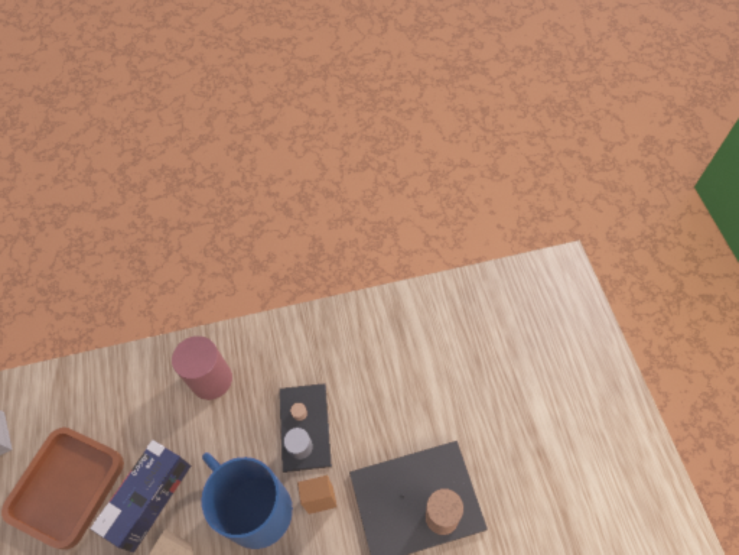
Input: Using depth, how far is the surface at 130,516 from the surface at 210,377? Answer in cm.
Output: 17.5
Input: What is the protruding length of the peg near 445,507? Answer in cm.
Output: 6.3
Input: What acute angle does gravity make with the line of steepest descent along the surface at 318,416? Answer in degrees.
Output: 90
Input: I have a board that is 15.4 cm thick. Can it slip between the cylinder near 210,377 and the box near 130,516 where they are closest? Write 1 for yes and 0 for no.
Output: 0
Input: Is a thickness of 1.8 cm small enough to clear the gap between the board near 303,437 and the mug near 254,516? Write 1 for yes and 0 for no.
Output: 0
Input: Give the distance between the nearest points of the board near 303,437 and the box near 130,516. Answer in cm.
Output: 11.3
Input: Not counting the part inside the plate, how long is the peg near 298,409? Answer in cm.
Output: 1.6
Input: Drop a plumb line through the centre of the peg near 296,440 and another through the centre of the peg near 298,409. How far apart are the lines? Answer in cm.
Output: 4.2
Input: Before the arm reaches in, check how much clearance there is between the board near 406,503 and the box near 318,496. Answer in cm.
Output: 2.3
